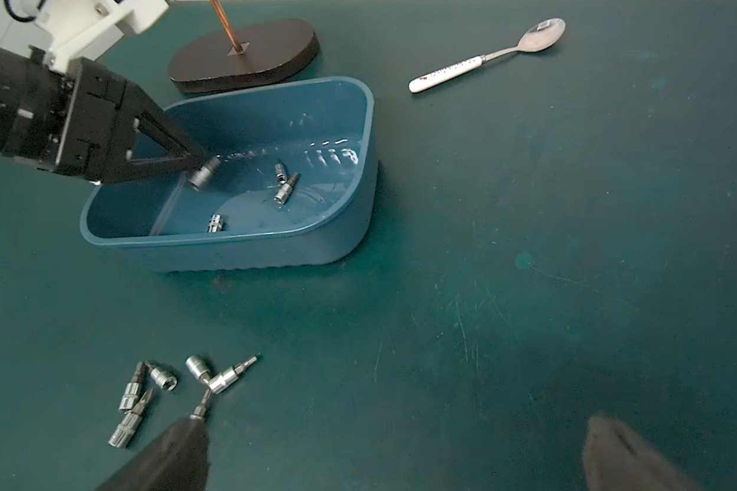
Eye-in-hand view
[INFO] lateral correction for the blue storage box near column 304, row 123: 9.1 cm left.
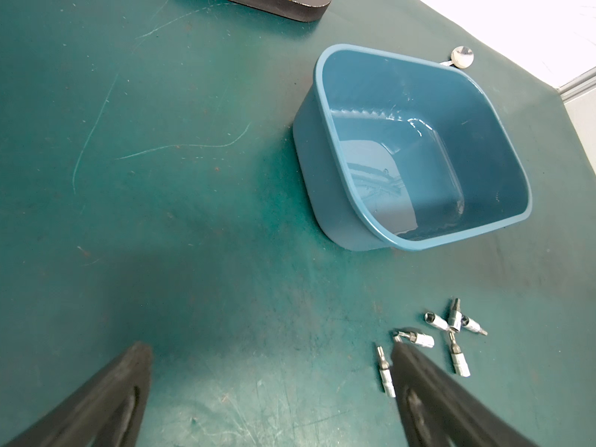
[INFO] lateral correction for the blue storage box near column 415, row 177: 16.0 cm right.
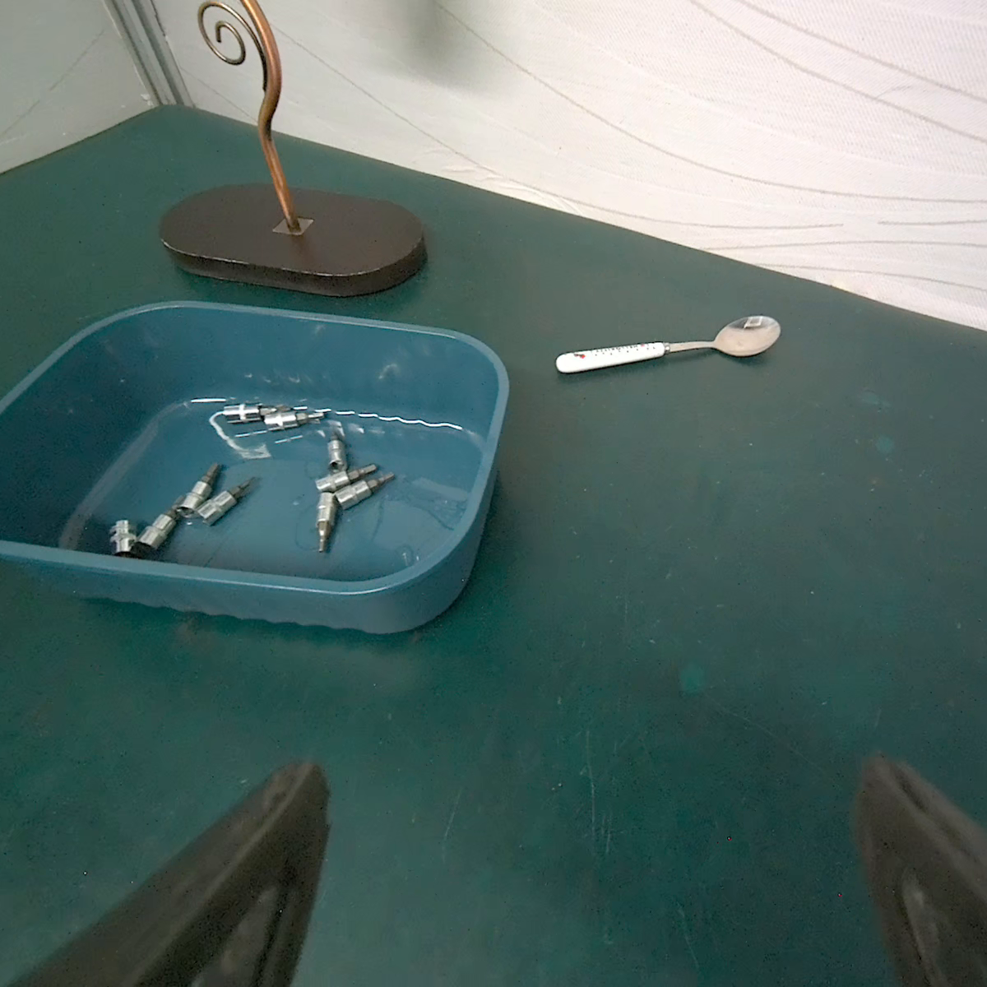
[INFO] lateral correction for the blue storage box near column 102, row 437: 28.8 cm left.
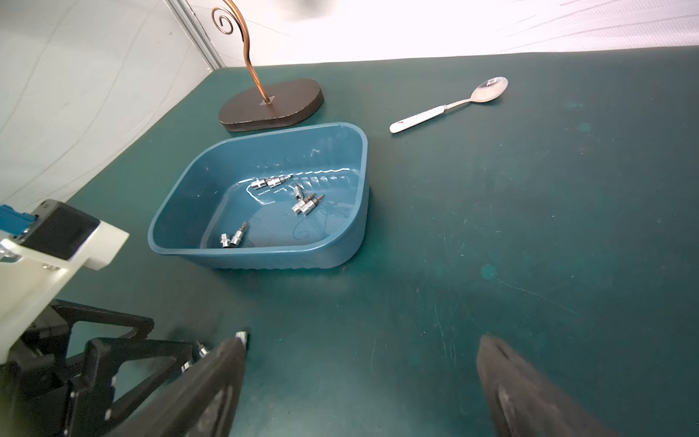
[INFO] lateral correction for the blue storage box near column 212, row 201: 21.1 cm left.
